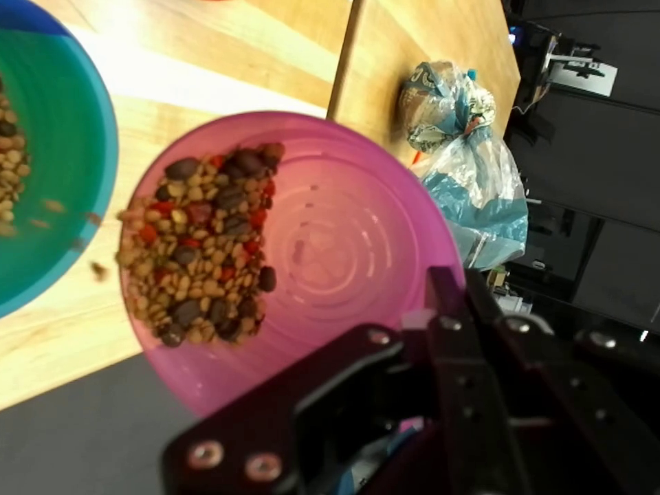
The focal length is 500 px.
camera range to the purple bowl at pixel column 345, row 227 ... 18.7 cm.
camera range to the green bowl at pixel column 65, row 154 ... 22.2 cm.
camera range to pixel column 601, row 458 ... 7.4 cm.
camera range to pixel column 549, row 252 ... 520.9 cm.
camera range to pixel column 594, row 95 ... 462.2 cm.
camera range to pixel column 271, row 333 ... 19.4 cm.
